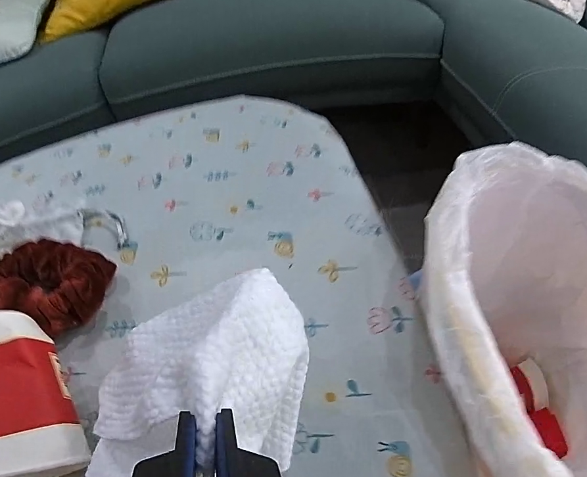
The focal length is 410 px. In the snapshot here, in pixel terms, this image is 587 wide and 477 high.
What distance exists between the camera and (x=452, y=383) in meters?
0.161

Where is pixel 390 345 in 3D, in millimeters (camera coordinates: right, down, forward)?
(50, 52, 197)

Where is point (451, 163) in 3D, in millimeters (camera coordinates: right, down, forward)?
(419, -208, 1009)

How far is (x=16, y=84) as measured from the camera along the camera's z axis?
2.100 feet

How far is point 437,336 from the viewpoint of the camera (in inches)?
6.79

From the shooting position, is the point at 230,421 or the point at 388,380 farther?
the point at 388,380

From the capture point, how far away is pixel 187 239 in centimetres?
24.9

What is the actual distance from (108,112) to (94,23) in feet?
0.908

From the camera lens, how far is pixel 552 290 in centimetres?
32.3

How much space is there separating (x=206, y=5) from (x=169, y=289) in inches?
28.16

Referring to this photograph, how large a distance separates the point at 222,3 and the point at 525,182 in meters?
0.693

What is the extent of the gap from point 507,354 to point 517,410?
0.914 feet

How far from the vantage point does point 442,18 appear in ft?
2.497

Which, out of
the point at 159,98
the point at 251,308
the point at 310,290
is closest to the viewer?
the point at 251,308

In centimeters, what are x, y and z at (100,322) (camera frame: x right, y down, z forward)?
(-10.8, 4.5, 20.9)

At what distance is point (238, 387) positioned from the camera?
120mm

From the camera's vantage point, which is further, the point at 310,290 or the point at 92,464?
the point at 310,290

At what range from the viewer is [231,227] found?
10.00 inches

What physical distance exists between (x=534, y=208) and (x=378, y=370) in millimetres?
192

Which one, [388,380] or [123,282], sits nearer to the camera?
[388,380]

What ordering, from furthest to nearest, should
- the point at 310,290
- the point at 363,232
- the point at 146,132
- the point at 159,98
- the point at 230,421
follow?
the point at 159,98
the point at 146,132
the point at 363,232
the point at 310,290
the point at 230,421

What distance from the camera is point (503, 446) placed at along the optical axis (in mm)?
135

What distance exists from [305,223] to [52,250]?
0.155 meters
